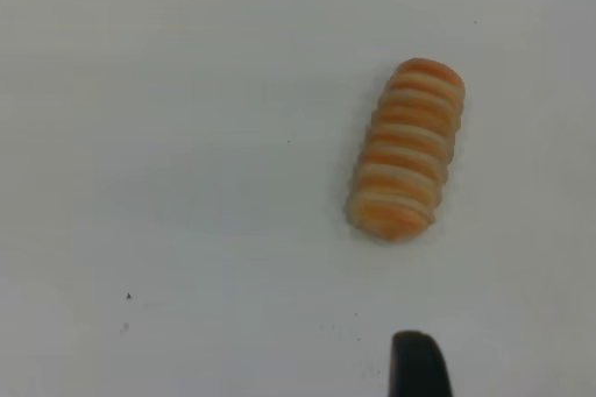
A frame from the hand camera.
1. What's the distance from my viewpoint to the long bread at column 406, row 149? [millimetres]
around 499 millimetres
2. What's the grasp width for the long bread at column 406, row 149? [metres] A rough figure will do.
around 0.07 metres
